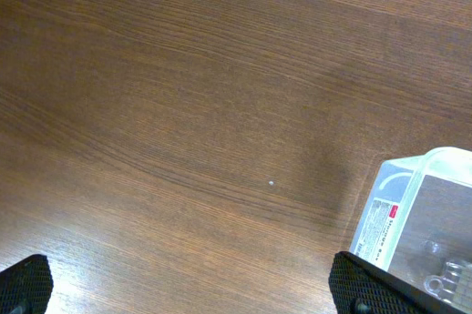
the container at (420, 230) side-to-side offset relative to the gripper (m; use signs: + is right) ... 0.263
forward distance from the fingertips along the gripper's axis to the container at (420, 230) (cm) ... 20.0
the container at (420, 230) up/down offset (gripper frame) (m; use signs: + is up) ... -0.145
